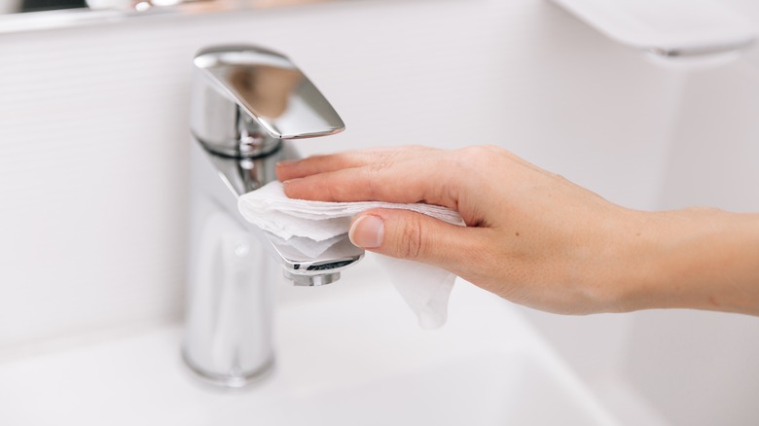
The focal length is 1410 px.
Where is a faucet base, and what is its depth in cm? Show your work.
Position in the image: (231, 376)
Opposite edges: (185, 364), (266, 375)
Size in pixels = √((266 - 185)² + (375 - 364)²) = 82 px
True size ≈ 4.6 cm
Distance from the camera = focal length · true size / size in pixels = 1410 · 4.6 / 82 = 79.1 cm
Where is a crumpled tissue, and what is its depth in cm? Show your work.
Position in the image: (335, 226)
Opposite edges: (243, 195), (451, 288)
Size in pixels = √((451 - 243)² + (288 - 195)²) = 228 px
True size ≈ 10.8 cm
Distance from the camera = focal length · true size / size in pixels = 1410 · 10.8 / 228 = 66.8 cm
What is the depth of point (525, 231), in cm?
66.3
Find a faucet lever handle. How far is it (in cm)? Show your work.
Position in the image: (255, 98)
Opposite edges: (195, 85), (339, 116)
Size in pixels = √((339 - 195)² + (116 - 85)²) = 147 px
True size ≈ 7.3 cm
Distance from the camera = focal length · true size / size in pixels = 1410 · 7.3 / 147 = 70.0 cm
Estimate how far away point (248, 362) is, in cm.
78.7
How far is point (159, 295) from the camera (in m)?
0.83
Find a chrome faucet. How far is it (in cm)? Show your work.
Position in the image: (220, 235)
Opposite edges: (232, 384), (258, 49)
Size in pixels = √((258 - 232)² + (384 - 49)²) = 336 px
True size ≈ 17.4 cm
Distance from the camera = focal length · true size / size in pixels = 1410 · 17.4 / 336 = 73.0 cm
